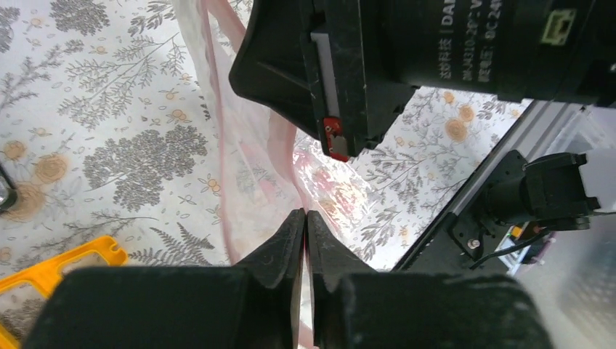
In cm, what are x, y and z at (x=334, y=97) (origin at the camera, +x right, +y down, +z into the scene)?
(0.8, -2.7, 10.5)

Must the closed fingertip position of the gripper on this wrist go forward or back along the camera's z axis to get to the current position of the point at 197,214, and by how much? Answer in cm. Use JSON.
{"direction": "forward", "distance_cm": 20.7}

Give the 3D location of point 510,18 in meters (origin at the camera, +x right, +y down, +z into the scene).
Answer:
(0.047, -0.037, 0.072)

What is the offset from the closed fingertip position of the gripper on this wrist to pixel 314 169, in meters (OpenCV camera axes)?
(0.009, -0.029, 0.260)

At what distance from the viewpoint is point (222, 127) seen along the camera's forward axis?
1.256ft

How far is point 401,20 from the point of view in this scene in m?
0.085

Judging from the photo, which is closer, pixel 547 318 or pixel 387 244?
pixel 387 244

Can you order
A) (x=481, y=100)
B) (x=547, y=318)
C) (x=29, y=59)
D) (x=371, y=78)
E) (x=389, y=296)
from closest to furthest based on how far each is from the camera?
(x=389, y=296)
(x=371, y=78)
(x=29, y=59)
(x=547, y=318)
(x=481, y=100)

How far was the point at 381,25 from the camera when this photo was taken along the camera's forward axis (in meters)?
0.089

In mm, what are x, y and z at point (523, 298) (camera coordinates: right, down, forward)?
(23, 13, 33)

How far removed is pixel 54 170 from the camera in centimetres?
32.8

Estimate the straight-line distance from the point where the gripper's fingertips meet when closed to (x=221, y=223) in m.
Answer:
0.237

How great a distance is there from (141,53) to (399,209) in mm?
390

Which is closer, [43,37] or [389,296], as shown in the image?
[389,296]

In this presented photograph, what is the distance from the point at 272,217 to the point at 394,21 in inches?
12.38

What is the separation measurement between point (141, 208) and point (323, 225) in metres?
0.292

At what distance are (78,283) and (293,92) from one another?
126 millimetres

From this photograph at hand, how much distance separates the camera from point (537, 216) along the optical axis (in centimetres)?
37.1

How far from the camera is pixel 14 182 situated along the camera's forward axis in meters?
0.316

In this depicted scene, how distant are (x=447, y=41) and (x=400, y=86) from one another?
3.1 centimetres

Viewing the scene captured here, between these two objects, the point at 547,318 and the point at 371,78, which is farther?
the point at 547,318

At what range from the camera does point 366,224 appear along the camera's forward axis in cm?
41.0

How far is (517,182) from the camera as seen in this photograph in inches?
16.40

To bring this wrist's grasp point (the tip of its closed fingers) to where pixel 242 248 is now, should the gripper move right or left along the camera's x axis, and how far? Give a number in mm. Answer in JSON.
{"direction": "left", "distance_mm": 76}

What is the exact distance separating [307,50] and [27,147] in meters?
0.375

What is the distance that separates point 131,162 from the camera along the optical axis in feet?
1.149

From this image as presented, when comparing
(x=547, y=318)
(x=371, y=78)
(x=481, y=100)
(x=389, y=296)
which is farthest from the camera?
(x=481, y=100)
